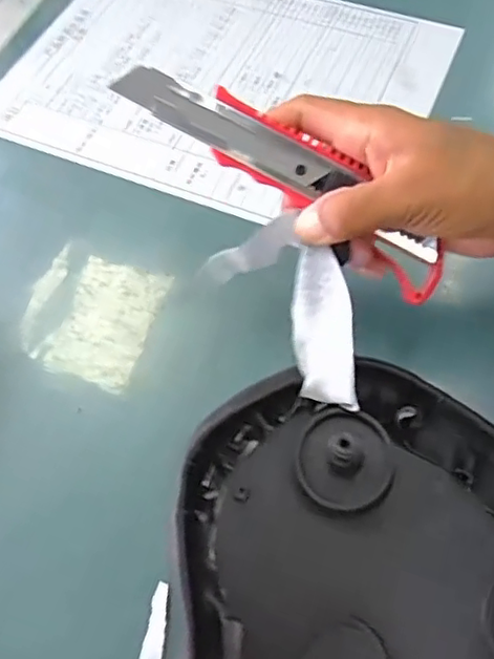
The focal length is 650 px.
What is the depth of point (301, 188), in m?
0.281
